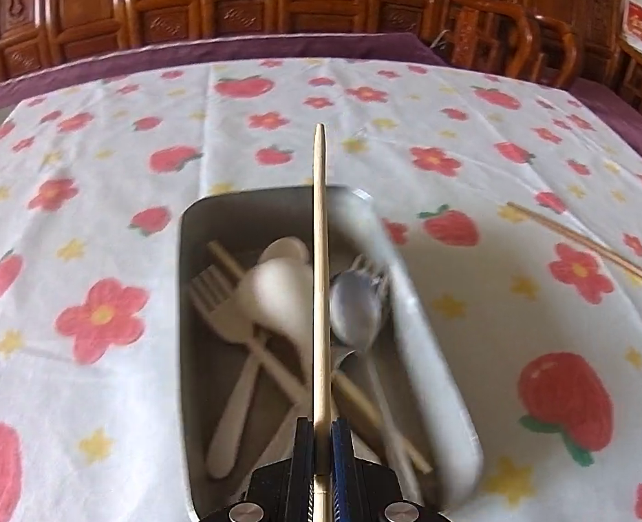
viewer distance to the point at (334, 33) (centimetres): 115.7
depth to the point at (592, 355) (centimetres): 26.2
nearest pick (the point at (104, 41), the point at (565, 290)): point at (565, 290)
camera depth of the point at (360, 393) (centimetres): 21.9
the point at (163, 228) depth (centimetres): 32.1
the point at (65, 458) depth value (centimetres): 18.6
